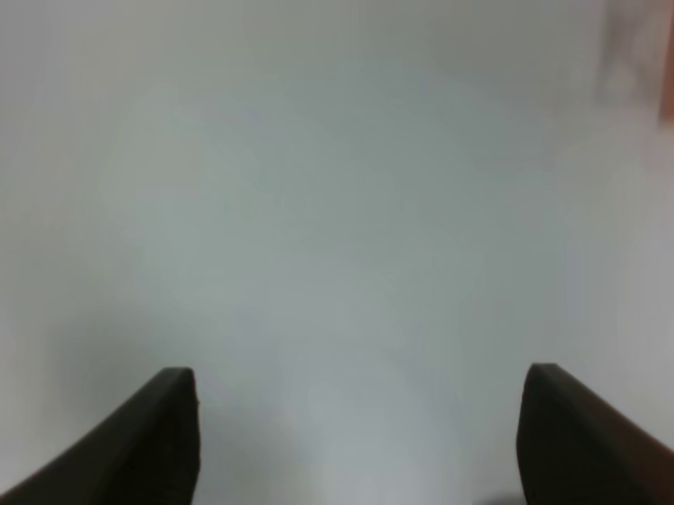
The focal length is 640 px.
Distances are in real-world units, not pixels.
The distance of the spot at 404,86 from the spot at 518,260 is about 4 in.
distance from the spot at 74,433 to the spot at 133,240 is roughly 4 in
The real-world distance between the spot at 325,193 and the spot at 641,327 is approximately 7 in.
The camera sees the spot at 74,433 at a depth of 13 in.
